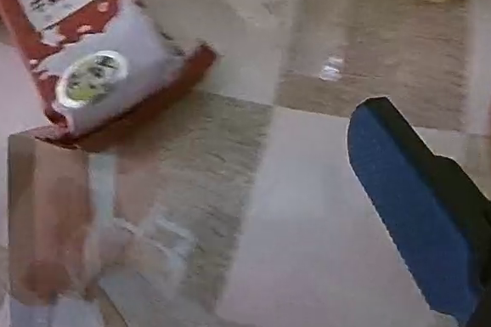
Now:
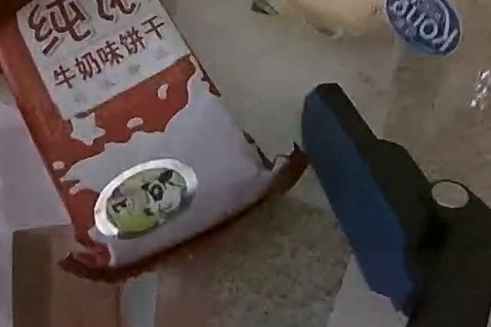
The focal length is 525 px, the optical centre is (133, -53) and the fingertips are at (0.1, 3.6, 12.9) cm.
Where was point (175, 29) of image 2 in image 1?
out of view
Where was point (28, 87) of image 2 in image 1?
[14, 16]
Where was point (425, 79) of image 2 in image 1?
[316, 5]
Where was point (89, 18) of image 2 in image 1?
out of view
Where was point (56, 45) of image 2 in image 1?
out of view
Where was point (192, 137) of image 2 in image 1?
[124, 34]
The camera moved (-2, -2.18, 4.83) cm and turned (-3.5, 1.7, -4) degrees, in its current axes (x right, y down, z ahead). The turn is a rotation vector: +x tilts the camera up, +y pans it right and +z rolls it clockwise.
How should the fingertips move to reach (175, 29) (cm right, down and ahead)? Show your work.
Same point in image 1: out of view, so can't triangulate
Depth by eye ≈ 11.2 cm
Right of the camera = (x - centre x) * depth / focal length = (175 - 133) * 11.2 / 525 = 0.9 cm
Down from the camera = (y - centre y) * depth / focal length = (29 - (-53)) * 11.2 / 525 = 1.7 cm
Offset = (right, down, depth) - fingertips = (0.9, 1.7, 11.2) - (0.1, 3.6, 12.9) = (0.8, -1.9, -1.7) cm
Between the fingers? no
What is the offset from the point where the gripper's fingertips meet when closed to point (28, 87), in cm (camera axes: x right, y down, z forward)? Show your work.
Same point in image 1: (14, 16)
Lens distortion: small
With the camera's turn undone = (14, 16) rotated by (3.5, -1.7, 4) degrees = (-5, -25)
Shift in y = -25 - 87 = -112 px
Pixels from centre = -25 - (-53) = 28 px
Depth = (focal length * move down - pixels from centre * move ahead) / shift = (525 * (-2.18) - 28 * 4.83) / (-112) = (-1144.5 - 135.24) / (-112) = -1279.74 / (-112) = 11.4 cm
Right of the camera ≈ -2.4 cm
Down from the camera ≈ 3.2 cm
Offset = (right, down, depth) - fingertips = (-2.4, 3.2, 11.4) - (0.1, 3.6, 12.9) = (-2.5, -0.4, -1.5) cm
Between the fingers? maybe
